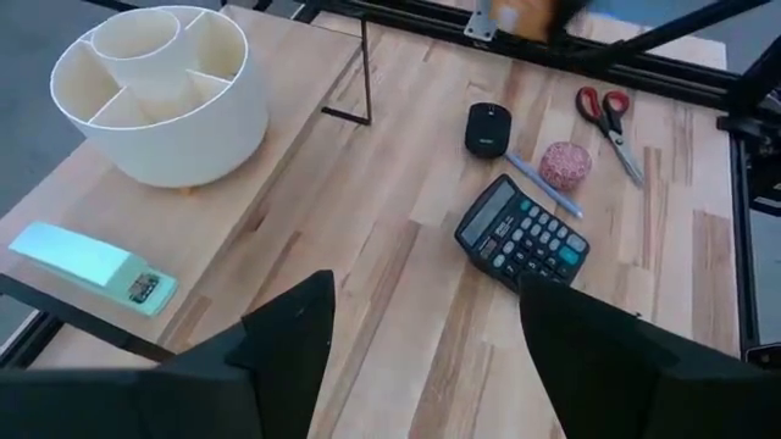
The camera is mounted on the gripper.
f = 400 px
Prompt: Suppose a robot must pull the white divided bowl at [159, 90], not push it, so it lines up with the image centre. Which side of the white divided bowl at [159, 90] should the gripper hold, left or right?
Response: right

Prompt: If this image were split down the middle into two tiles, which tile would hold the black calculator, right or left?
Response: right

